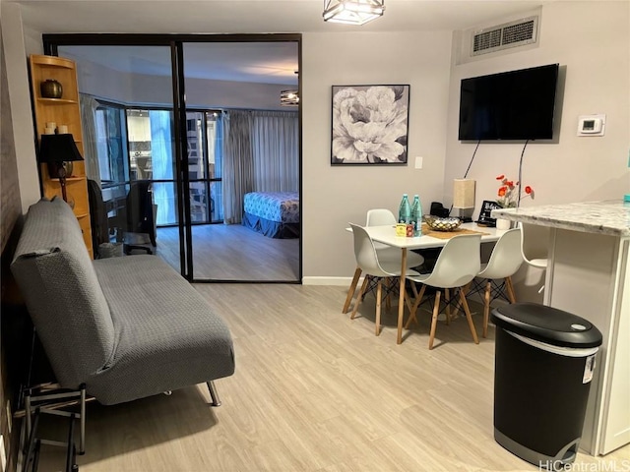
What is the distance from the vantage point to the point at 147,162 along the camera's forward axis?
16.1 feet

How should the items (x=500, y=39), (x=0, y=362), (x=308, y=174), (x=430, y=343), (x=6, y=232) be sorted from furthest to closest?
(x=308, y=174), (x=500, y=39), (x=430, y=343), (x=6, y=232), (x=0, y=362)

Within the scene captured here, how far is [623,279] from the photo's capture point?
1.87 meters

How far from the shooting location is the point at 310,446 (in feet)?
7.01

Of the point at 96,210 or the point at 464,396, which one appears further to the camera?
the point at 96,210

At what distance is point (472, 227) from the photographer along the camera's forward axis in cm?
378

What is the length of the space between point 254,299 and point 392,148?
194cm

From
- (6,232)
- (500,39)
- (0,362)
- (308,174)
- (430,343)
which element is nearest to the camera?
(0,362)

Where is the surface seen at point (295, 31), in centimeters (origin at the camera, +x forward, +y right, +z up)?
(419, -18, 188)

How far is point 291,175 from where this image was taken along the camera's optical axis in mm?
8492

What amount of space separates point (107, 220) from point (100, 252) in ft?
1.10

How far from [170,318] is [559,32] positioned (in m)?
3.29

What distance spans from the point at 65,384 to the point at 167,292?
0.84 meters

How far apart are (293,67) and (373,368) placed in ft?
15.8

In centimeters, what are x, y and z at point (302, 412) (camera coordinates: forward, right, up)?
(241, -7, -94)

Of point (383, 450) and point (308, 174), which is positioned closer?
point (383, 450)

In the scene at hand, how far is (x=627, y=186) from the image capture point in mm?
2941

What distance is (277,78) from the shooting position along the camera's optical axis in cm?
738

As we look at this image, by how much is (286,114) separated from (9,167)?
579 centimetres

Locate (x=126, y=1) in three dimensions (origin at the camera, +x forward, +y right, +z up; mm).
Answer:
(3340, -1385, 1725)

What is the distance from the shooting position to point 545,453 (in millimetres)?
1969

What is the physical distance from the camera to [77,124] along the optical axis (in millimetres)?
4145

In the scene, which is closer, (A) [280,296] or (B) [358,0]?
(B) [358,0]
